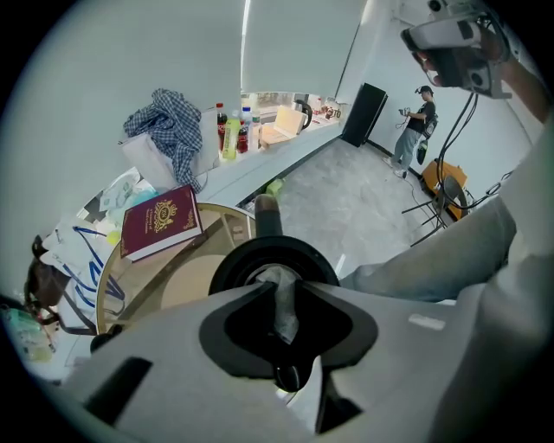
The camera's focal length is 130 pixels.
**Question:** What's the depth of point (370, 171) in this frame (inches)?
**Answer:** 63.1 in.

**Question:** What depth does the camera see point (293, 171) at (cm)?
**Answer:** 127.8 cm.

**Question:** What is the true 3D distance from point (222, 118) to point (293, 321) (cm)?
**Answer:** 71.4 cm.

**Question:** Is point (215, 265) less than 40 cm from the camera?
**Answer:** Nope.

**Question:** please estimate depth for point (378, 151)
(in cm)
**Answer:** 223.0 cm.

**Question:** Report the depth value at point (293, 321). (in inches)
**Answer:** 4.0 in.

